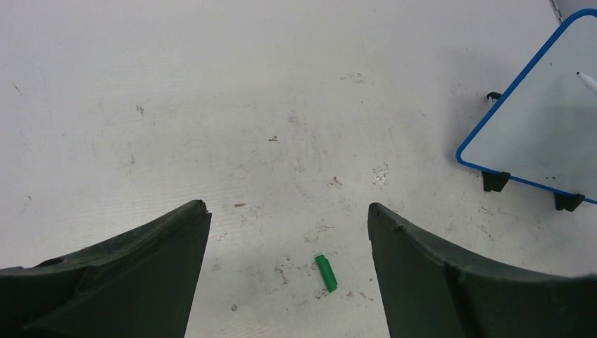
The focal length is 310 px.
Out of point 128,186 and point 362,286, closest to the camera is point 128,186.
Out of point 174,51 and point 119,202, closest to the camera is point 119,202.
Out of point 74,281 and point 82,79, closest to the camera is point 74,281.
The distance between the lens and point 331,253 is 368 mm.
